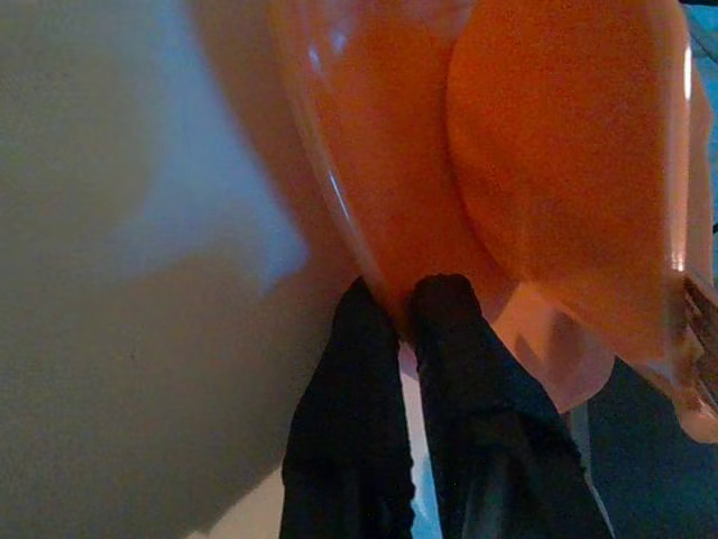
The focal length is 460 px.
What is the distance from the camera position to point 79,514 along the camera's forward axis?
0.215ft

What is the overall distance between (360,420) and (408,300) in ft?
0.102

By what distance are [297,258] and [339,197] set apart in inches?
0.57

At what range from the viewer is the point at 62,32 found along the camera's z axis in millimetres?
64

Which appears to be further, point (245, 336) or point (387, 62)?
point (387, 62)

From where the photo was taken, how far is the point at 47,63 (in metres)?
0.063

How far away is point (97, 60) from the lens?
2.62 inches

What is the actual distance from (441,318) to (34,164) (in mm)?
64

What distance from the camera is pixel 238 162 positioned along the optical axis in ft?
0.261

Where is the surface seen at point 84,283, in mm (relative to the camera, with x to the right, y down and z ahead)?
(-41, 2, 67)

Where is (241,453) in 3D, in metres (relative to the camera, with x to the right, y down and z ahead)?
(-0.022, 0.033, 0.081)

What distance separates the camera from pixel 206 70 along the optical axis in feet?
0.251

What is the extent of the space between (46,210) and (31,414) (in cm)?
2.9

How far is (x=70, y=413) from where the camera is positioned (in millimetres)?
66

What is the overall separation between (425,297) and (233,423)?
41 mm

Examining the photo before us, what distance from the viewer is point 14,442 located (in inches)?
2.43

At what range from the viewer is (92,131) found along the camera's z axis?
0.067 meters

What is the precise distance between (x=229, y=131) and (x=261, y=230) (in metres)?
0.018

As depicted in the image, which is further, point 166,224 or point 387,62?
point 387,62

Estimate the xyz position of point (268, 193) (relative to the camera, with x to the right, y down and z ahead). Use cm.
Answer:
(-1.7, -1.4, 8.3)

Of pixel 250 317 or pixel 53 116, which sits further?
pixel 250 317
